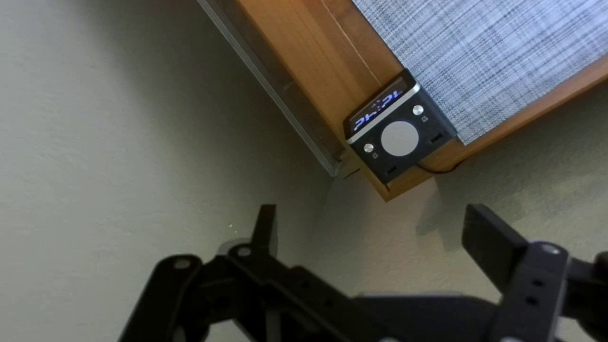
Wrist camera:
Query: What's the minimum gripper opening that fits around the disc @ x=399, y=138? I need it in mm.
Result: 40 millimeters
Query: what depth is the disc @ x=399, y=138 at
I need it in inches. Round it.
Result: 15 inches
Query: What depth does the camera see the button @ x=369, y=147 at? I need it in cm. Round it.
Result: 39 centimeters
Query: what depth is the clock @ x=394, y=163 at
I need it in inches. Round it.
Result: 15 inches
